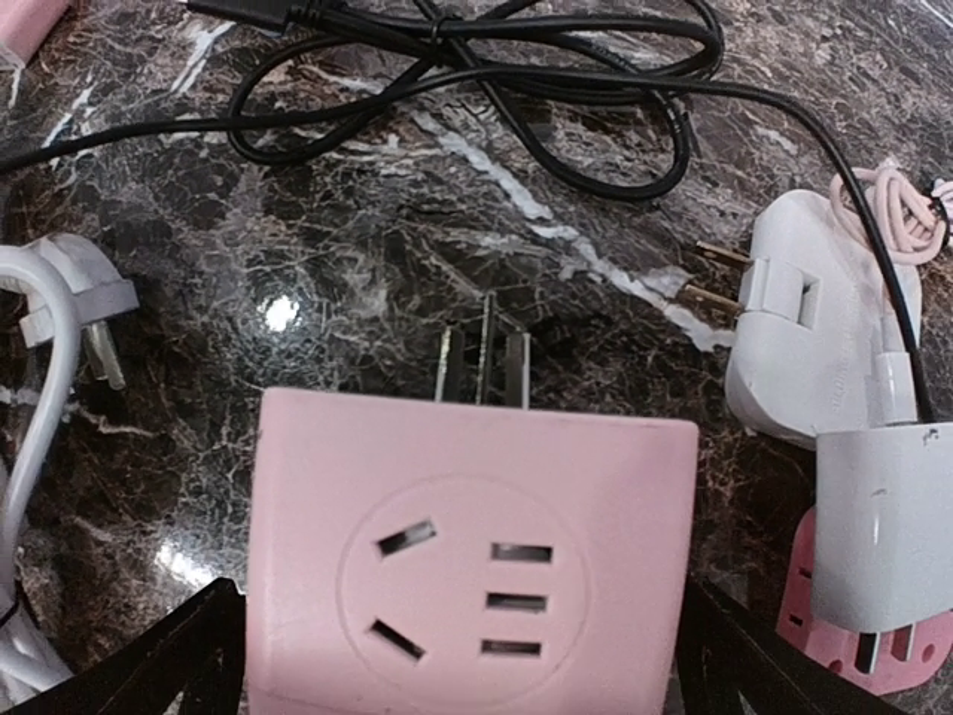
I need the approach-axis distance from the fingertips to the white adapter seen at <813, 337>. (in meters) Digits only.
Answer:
0.035
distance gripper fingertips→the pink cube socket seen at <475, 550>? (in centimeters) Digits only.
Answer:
4.6
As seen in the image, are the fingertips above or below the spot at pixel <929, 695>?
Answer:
above
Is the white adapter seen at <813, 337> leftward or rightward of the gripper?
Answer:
right
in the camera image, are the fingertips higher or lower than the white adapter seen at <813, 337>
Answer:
lower
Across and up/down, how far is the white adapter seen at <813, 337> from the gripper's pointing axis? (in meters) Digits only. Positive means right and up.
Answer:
0.085, 0.047
